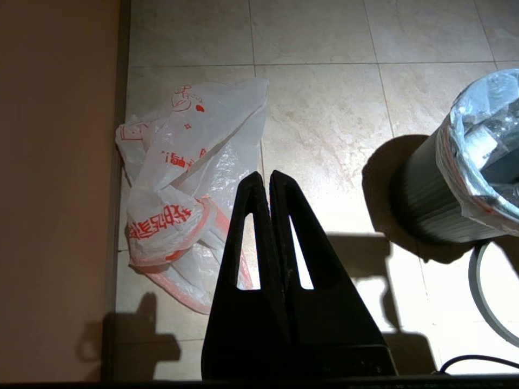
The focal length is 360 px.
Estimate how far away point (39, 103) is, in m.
0.426
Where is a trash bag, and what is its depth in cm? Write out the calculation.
Pixel: (510, 127)
Endpoints: (508, 69), (508, 233)
Size in pixels = 233 - 69 = 164 px
Real size ≈ 25.8 cm
Distance from the camera = focal length · real size / size in pixels = 360 · 25.8 / 164 = 56.6 cm
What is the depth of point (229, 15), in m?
1.008
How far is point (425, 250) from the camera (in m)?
0.781
